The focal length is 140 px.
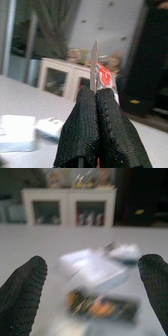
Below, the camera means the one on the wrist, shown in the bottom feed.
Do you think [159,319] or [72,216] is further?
[72,216]

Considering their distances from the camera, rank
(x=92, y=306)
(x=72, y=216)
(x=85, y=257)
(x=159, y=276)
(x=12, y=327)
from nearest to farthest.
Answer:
1. (x=12, y=327)
2. (x=159, y=276)
3. (x=92, y=306)
4. (x=85, y=257)
5. (x=72, y=216)

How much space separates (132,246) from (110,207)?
2.572 feet

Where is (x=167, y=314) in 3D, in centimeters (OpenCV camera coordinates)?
(4.1, 3.1, 7.1)

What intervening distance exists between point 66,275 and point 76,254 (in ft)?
0.243

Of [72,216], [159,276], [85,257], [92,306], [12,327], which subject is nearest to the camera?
[12,327]

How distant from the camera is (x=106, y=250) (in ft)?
1.397

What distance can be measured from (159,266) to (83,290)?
191mm

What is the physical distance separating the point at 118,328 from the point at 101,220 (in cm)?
107.4

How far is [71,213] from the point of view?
44.96 inches

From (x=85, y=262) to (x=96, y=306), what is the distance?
196 mm

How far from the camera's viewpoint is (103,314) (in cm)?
21.8

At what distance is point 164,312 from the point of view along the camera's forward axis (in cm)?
7.3

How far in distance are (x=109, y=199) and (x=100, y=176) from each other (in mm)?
328

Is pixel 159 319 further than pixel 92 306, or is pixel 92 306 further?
pixel 92 306

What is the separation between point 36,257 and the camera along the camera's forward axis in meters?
0.095

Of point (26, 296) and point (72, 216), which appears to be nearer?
point (26, 296)

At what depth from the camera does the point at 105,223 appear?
115.9 centimetres

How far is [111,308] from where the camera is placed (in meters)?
0.223

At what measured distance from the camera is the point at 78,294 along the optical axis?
247 millimetres

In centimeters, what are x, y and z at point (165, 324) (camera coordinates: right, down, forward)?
(4.1, 3.7, 7.2)

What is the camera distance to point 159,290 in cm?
7.7

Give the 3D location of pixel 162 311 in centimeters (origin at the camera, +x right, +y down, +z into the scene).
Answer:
(4.1, 3.1, 7.5)
